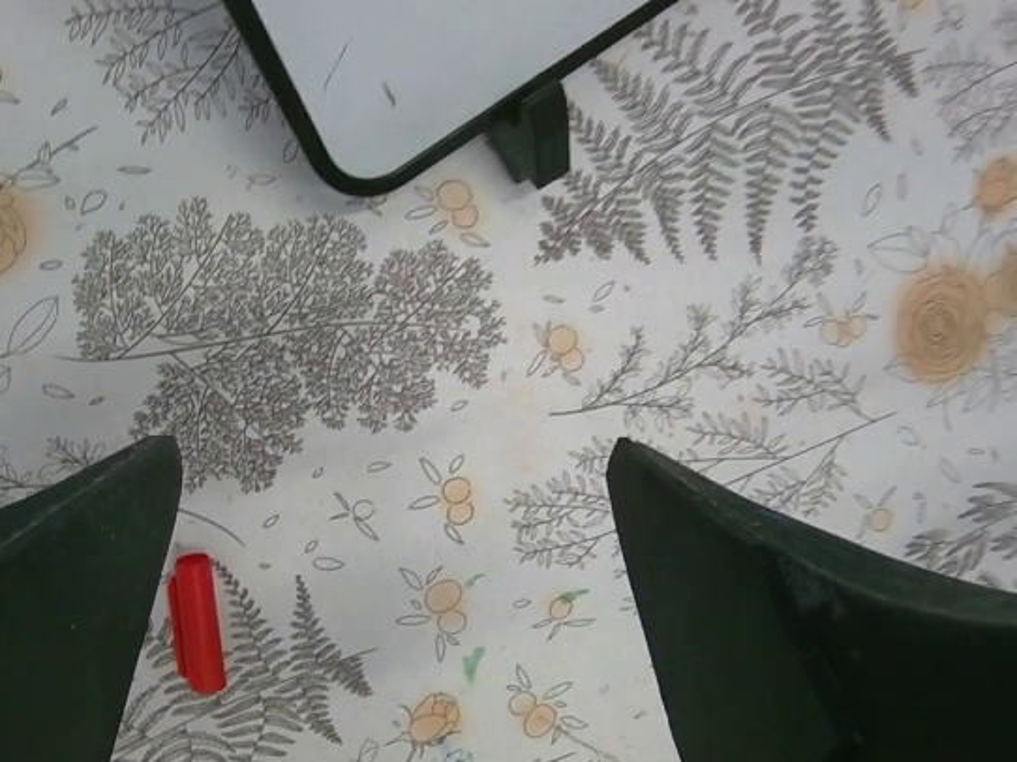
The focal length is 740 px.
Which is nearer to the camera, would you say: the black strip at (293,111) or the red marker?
black strip

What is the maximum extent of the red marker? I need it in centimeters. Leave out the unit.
4.3

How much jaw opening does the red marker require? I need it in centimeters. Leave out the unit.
1.4

